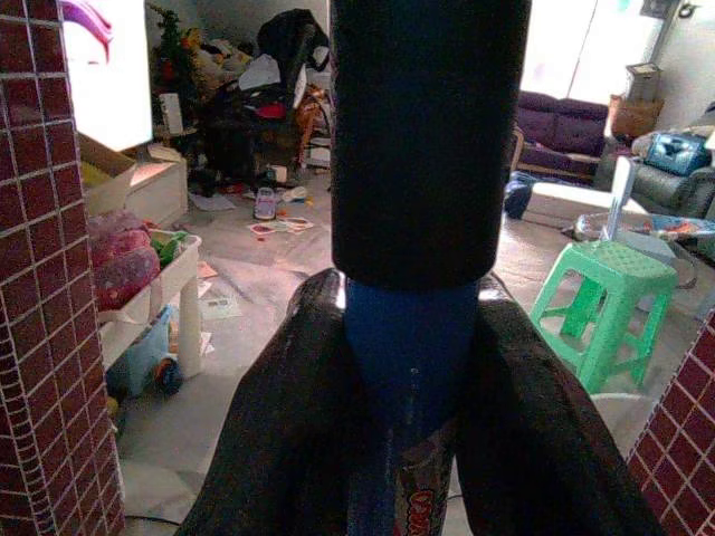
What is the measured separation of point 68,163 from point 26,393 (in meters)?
0.269

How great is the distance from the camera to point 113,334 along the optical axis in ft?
2.668

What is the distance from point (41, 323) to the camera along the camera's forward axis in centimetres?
52.6

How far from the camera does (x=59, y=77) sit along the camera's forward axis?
50.1 centimetres

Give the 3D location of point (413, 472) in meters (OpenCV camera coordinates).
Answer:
(0.009, 0.035, 0.076)

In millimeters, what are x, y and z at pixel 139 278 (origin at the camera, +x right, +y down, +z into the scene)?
(-425, 31, 880)

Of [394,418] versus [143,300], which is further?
[143,300]

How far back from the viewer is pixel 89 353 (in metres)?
0.647

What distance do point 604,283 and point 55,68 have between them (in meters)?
1.376

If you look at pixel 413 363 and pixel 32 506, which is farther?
pixel 32 506

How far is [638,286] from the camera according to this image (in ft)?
4.193

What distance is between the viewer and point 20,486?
1.823ft

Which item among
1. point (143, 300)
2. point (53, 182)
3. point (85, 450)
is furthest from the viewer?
point (143, 300)

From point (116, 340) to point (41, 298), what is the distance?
0.330 m

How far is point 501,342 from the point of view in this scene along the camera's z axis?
6.7cm

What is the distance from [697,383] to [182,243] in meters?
1.059

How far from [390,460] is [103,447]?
2.712 ft

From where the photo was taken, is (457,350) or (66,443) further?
(66,443)

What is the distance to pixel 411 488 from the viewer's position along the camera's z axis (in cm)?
7.8

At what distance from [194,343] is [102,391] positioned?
0.527 metres

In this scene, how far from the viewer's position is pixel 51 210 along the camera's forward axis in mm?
516

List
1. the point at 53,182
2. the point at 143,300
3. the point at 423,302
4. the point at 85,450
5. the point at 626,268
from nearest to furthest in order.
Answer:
the point at 423,302
the point at 53,182
the point at 85,450
the point at 143,300
the point at 626,268

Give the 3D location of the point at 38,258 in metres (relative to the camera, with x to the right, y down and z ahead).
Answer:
(-0.355, -0.005, 0.505)
